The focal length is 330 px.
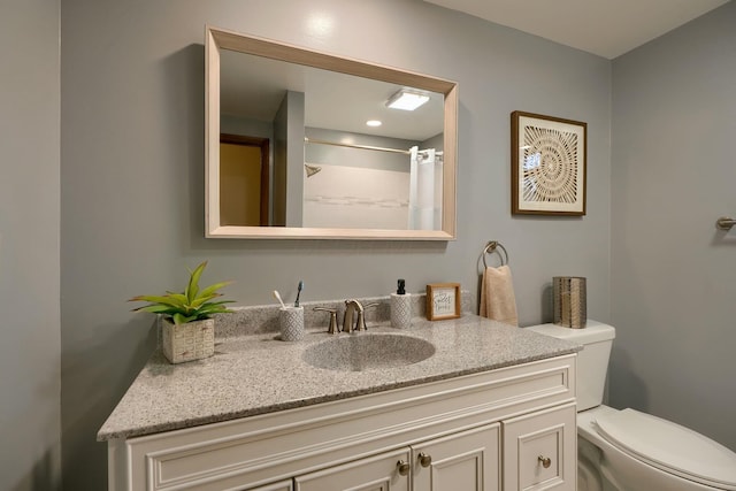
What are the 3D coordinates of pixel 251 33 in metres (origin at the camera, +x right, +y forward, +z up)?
(-0.41, 1.14, 0.74)

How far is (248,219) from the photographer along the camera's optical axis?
3.73 ft

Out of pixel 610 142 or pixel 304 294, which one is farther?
pixel 610 142

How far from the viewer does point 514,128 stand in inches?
62.2

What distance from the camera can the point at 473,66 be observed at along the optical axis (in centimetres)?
151

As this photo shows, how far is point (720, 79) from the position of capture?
1.45m

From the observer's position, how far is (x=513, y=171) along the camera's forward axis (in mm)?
1585

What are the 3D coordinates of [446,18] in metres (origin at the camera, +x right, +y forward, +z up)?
(0.35, 1.45, 1.00)

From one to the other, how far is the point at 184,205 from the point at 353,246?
605 mm

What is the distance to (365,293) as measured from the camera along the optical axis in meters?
1.32

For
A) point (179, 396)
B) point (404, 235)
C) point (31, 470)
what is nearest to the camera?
point (179, 396)

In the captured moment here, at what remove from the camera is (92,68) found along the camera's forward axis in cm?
98

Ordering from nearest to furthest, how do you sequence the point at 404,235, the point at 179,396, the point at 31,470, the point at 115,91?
the point at 179,396 < the point at 31,470 < the point at 115,91 < the point at 404,235

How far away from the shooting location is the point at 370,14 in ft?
4.28

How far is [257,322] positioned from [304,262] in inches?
10.4

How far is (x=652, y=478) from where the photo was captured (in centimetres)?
108

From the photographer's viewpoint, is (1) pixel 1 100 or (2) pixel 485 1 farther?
(2) pixel 485 1

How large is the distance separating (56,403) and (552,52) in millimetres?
2471

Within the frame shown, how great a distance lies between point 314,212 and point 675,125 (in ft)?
5.87

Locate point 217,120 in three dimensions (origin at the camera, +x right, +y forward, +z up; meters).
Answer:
(-0.49, 1.08, 0.41)

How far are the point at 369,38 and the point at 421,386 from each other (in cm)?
128

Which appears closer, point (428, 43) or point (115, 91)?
point (115, 91)

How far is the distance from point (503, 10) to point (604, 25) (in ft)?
1.79
